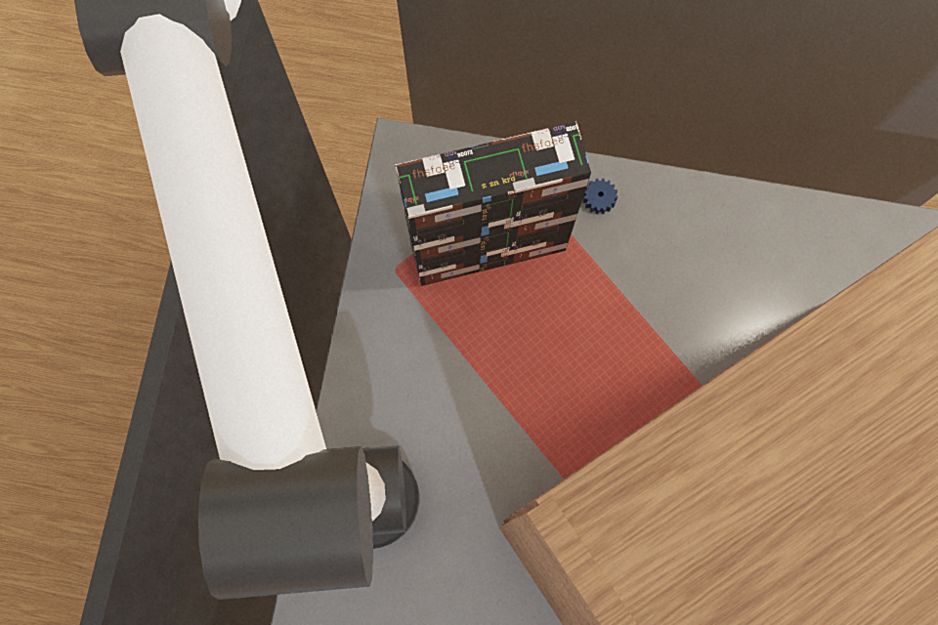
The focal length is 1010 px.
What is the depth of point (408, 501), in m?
1.17
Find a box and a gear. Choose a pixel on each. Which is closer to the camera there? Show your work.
Box: pixel (493, 202), depth: about 101.4 cm
Gear: pixel (602, 191), depth: about 127.1 cm
Comparison: 101.4 < 127.1
Closer: box
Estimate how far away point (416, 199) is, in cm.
99.4
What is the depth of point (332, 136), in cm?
206.0
